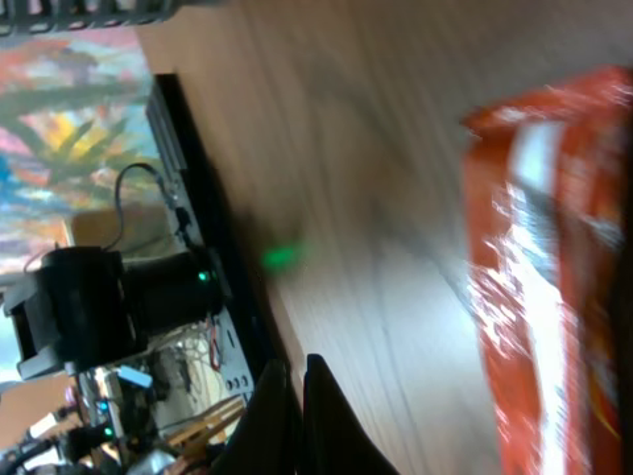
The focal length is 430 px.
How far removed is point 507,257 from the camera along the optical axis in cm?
14.9

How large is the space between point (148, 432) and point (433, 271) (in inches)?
52.29

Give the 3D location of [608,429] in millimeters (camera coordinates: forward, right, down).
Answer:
(144, 94, 62)

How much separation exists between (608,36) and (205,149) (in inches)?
12.39

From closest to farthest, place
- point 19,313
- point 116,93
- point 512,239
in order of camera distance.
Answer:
point 512,239 → point 19,313 → point 116,93

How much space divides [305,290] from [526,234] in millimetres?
178

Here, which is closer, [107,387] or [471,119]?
[471,119]

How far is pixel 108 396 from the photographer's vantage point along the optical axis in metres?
1.248

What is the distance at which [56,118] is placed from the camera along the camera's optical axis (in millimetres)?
941

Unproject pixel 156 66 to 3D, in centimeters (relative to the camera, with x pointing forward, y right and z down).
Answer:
(44.3, -17.1, -18.2)

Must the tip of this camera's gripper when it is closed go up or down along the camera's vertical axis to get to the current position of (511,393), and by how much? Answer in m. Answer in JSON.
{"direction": "down", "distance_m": 0.023}

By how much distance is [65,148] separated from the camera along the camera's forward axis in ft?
3.469

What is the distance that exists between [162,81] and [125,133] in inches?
31.66

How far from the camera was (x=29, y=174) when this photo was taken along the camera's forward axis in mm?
1099

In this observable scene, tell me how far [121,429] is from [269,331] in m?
1.116

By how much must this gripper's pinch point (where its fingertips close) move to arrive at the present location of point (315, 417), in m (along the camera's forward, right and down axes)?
(-0.028, 0.007, -0.006)

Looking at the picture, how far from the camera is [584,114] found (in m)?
0.131

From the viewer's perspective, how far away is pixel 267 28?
268 millimetres

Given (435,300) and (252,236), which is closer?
(435,300)

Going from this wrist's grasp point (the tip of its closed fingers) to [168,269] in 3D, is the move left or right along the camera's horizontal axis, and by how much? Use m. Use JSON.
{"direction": "left", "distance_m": 0.116}

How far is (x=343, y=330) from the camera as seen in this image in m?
0.272

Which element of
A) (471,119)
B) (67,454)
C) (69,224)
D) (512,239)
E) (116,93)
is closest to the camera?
(512,239)

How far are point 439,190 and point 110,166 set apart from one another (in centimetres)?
124.0

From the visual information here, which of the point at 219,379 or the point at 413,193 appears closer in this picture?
the point at 413,193

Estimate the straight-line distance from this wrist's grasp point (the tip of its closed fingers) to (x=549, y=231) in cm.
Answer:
9.6

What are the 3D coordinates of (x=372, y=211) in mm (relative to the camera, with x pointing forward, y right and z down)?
(229, 29, -14)

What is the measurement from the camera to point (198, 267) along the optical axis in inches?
13.93
